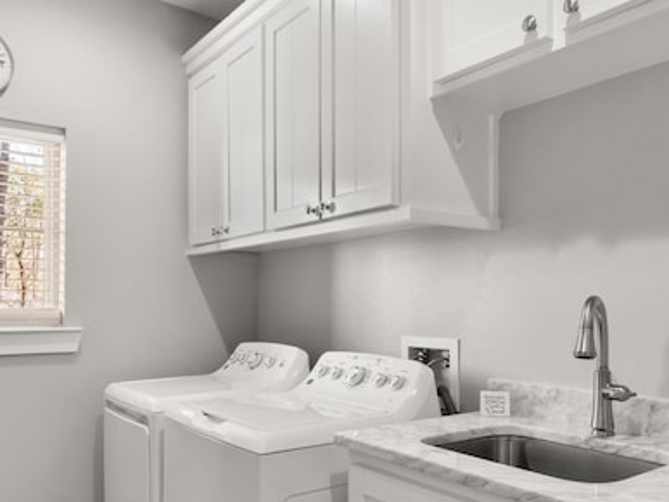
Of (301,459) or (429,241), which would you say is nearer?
(301,459)

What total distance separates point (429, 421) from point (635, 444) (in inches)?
21.5

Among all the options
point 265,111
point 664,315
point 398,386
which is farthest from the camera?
point 265,111

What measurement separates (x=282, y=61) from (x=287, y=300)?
1157 mm

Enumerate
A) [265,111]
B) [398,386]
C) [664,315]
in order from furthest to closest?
[265,111]
[398,386]
[664,315]

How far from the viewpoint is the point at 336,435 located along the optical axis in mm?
1498

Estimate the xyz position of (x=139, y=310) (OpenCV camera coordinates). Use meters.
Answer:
(-0.91, 0.29, 2.91)

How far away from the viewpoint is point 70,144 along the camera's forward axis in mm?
2798

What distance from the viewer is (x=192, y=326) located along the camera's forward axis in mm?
3051

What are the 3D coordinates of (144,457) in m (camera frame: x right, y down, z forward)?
(-0.66, 0.72, 2.11)

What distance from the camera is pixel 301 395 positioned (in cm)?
219

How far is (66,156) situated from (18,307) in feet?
2.23

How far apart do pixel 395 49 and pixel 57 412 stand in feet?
6.79

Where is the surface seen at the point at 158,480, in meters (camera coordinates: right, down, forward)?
(-0.58, 0.76, 2.01)

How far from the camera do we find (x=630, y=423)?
150cm

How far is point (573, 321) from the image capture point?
169 cm

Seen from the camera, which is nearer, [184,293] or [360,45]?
[360,45]

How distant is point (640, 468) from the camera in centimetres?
132

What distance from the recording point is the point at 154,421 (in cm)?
207

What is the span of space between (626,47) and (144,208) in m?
2.21

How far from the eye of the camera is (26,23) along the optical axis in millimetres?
2750

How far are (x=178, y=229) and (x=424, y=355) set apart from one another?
58.7 inches

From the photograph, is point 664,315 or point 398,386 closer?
point 664,315
